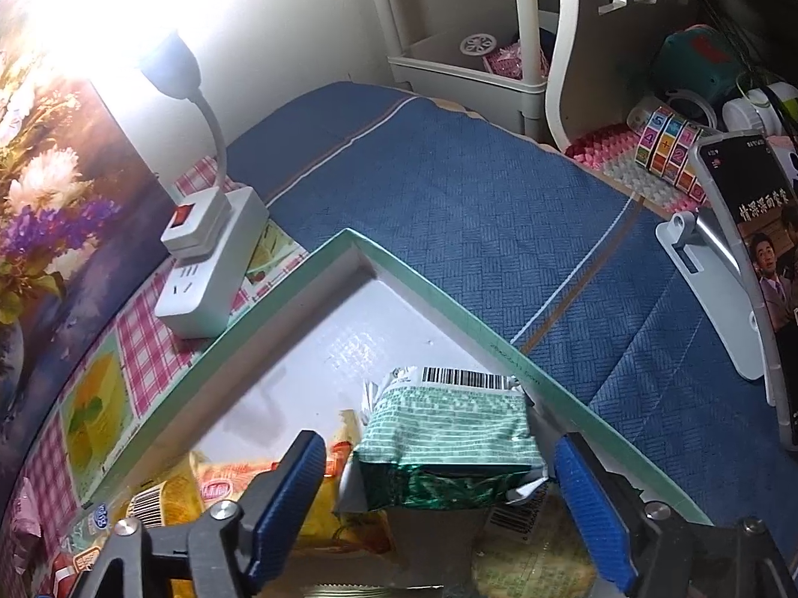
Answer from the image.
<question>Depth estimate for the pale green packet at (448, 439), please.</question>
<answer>11.7 cm</answer>
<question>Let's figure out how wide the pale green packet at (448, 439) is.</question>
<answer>5.7 cm</answer>
